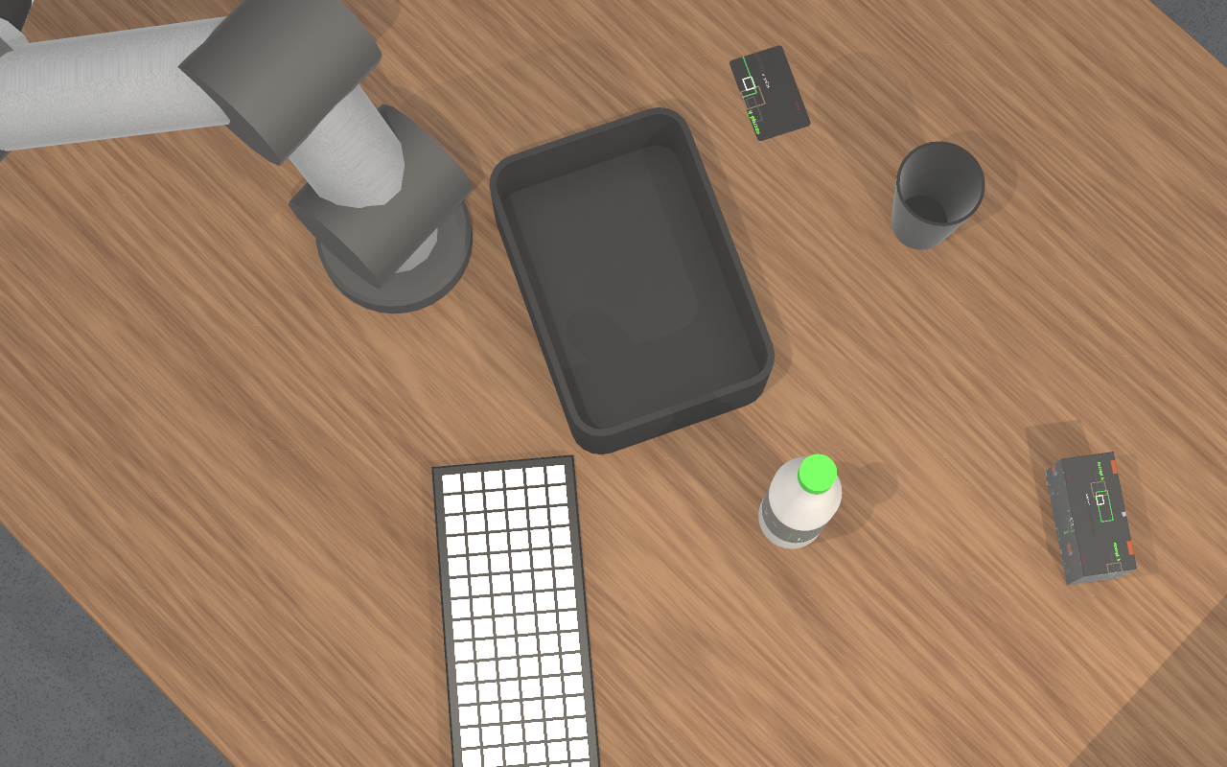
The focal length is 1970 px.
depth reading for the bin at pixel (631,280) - 1.8 m
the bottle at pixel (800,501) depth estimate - 1.6 m
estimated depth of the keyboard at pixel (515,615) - 1.8 m
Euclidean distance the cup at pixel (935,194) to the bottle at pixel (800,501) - 0.4 m
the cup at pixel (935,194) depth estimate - 1.9 m
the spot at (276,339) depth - 1.8 m
